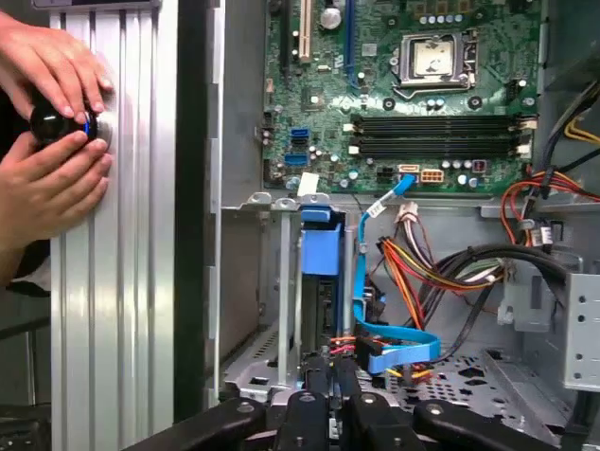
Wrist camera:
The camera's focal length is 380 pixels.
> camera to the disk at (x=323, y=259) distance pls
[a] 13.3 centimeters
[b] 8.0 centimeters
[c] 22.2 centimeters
[c] 22.2 centimeters
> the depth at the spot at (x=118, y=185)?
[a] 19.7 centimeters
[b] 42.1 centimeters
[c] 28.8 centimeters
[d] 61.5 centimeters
[b] 42.1 centimeters
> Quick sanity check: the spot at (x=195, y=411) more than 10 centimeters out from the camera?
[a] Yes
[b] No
[a] Yes
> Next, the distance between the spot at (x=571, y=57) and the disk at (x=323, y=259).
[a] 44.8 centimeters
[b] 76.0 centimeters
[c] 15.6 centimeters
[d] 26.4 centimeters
[d] 26.4 centimeters
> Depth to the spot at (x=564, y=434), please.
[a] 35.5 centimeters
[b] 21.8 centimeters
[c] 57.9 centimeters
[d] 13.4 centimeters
[b] 21.8 centimeters
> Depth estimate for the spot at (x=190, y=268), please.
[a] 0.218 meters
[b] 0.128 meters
[a] 0.218 meters
